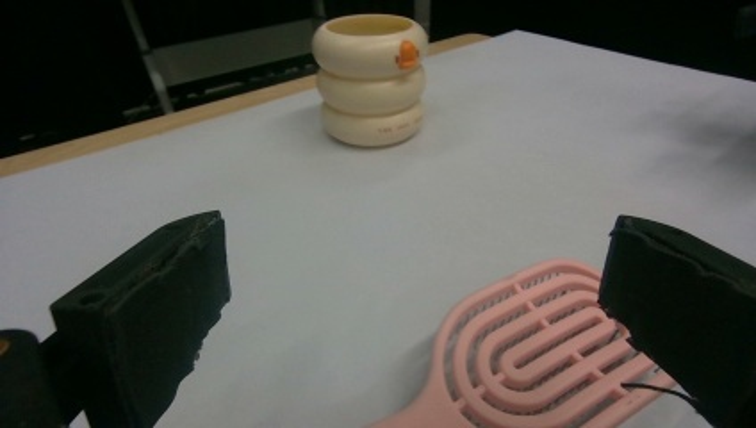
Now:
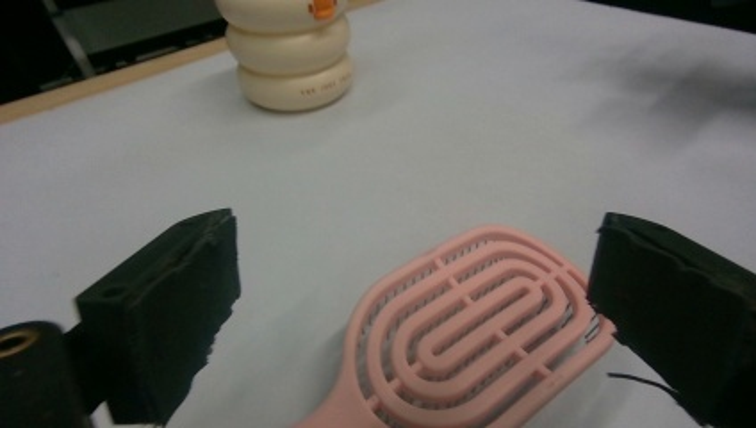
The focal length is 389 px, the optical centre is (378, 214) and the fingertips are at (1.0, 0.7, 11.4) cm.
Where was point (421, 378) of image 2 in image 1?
[505, 387]
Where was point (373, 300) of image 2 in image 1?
[462, 313]
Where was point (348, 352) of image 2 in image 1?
[437, 357]
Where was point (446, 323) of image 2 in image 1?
[526, 341]
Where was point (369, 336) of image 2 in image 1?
[456, 345]
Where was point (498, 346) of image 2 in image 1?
[575, 366]
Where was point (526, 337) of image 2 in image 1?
[602, 360]
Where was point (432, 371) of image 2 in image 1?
[514, 382]
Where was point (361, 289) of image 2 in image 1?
[446, 305]
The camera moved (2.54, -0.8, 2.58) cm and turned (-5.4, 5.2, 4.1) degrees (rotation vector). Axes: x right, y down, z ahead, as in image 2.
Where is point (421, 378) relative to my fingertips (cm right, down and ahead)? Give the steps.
Match in image 1: (505, 387)
Lens distortion: small
Without the rotation = (505, 387) rotated by (5.4, -5.2, -4.1) degrees = (473, 333)
Shift in x = 473 - 421 = 52 px
Pixels from centre = 473 - 378 = 95 px
Depth = (focal length * move right - pixels from centre * move ahead) / shift = (389 * 2.54 - 95 * 2.58) / 52 = (988.06 - 245.1) / 52 = 742.96 / 52 = 14.3 cm
Right of the camera = (x - centre x) * depth / focal length = (421 - 378) * 14.3 / 389 = 1.6 cm
Down from the camera = (y - centre y) * depth / focal length = (378 - 214) * 14.3 / 389 = 6.0 cm
From the fingertips = (right, down, depth) - fingertips = (1.6, 6.0, 14.3) - (1.0, 0.7, 11.4) = (0.6, 5.3, 2.9) cm
Between the fingers? no
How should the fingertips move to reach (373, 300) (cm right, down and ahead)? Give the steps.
Match in image 1: (462, 313)
Lens distortion: small
Without the rotation = (462, 313) rotated by (5.4, -5.2, -4.1) degrees = (430, 269)
Shift in x = 430 - 373 = 57 px
Pixels from centre = 430 - 378 = 52 px
Depth = (focal length * move right - pixels from centre * move ahead) / shift = (389 * 2.54 - 52 * 2.58) / 57 = (988.06 - 134.16) / 57 = 853.9 / 57 = 15.0 cm
Right of the camera = (x - centre x) * depth / focal length = (373 - 378) * 15.0 / 389 = -0.2 cm
Down from the camera = (y - centre y) * depth / focal length = (300 - 214) * 15.0 / 389 = 3.3 cm
From the fingertips = (right, down, depth) - fingertips = (-0.2, 3.3, 15.0) - (1.0, 0.7, 11.4) = (-1.2, 2.6, 3.6) cm
Between the fingers? no
